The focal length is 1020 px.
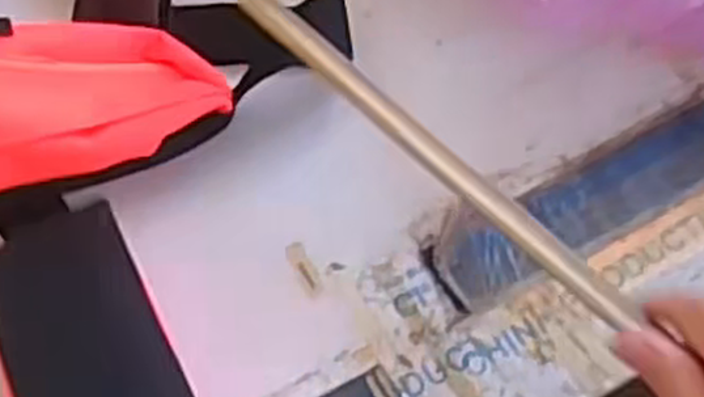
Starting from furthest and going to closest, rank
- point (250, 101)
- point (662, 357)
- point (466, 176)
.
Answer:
point (250, 101) → point (466, 176) → point (662, 357)

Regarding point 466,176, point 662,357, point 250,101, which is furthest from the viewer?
point 250,101

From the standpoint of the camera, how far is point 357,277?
0.531 metres

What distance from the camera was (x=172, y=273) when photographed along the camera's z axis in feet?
1.670

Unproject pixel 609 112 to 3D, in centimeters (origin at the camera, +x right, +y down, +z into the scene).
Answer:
(14.1, -4.7, 57.8)

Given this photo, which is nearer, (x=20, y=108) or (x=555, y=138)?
(x=20, y=108)

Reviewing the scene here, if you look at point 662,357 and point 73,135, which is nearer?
point 662,357

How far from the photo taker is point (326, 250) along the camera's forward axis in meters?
0.536

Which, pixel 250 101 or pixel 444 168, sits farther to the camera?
pixel 250 101

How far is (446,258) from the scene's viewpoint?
0.535 metres

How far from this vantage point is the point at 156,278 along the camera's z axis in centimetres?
50.4

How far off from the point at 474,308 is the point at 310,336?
85mm

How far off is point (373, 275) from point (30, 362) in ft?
0.583

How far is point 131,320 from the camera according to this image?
46.6 centimetres

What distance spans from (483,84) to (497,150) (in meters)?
0.041

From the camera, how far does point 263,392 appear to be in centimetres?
49.9

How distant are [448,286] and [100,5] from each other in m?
0.250

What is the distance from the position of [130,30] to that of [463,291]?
22.5 cm

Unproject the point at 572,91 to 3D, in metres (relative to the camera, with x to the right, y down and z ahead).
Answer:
(0.122, -0.059, 0.584)

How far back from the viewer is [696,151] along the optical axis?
0.567m

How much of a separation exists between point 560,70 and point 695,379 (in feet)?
0.735

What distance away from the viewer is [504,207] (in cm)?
48.7

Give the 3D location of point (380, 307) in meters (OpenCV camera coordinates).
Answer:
(0.014, 0.056, 0.525)
